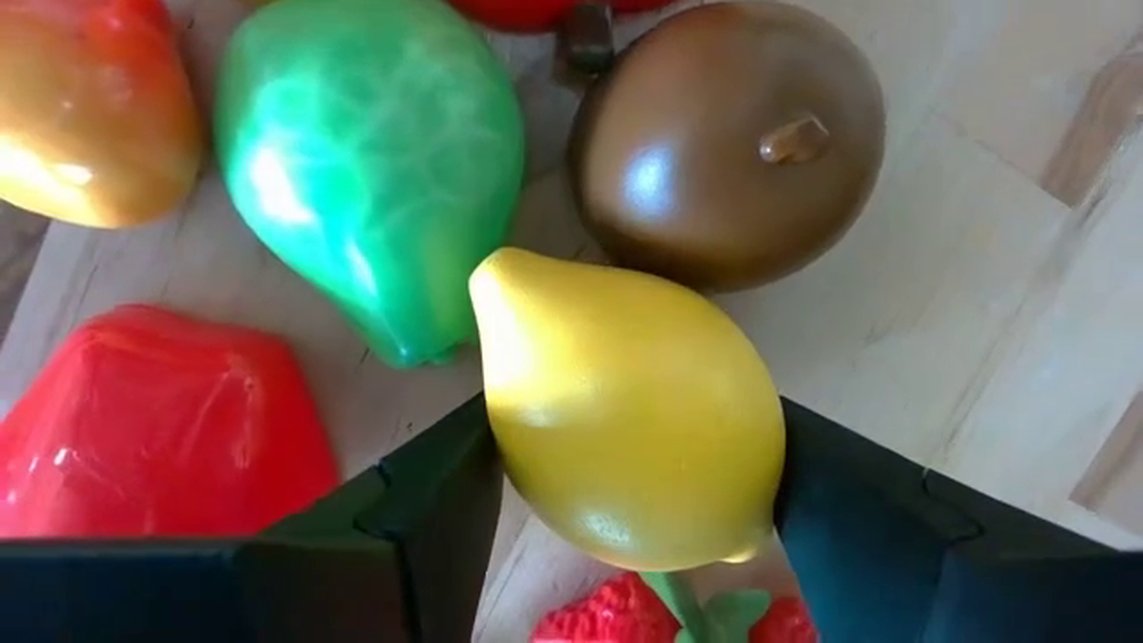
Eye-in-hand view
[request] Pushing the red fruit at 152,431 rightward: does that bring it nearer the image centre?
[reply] yes
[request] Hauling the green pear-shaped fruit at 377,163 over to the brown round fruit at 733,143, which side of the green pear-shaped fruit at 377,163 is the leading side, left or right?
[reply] right
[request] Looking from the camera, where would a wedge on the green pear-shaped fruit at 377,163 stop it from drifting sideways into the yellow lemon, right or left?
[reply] right
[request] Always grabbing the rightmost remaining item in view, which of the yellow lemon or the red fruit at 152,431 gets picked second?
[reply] the red fruit
